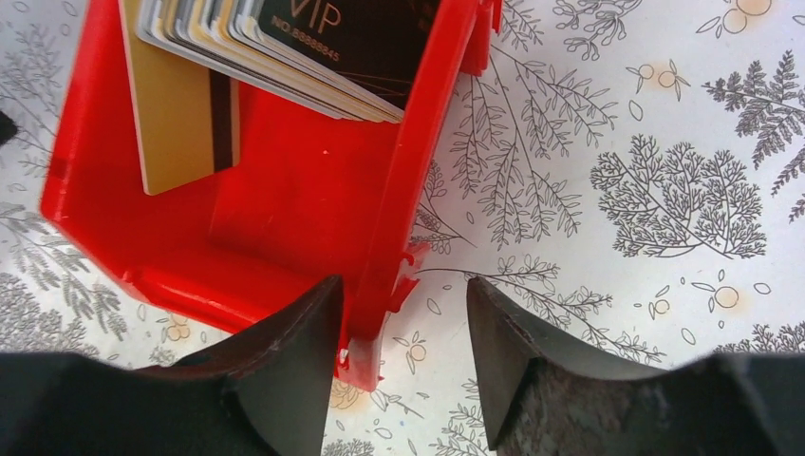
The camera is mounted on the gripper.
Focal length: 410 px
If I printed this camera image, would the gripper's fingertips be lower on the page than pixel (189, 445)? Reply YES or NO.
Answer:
NO
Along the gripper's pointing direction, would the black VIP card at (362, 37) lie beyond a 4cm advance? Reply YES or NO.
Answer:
YES
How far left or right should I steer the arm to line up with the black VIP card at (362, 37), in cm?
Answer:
Left: 1.5cm
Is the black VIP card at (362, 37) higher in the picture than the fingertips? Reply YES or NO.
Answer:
YES
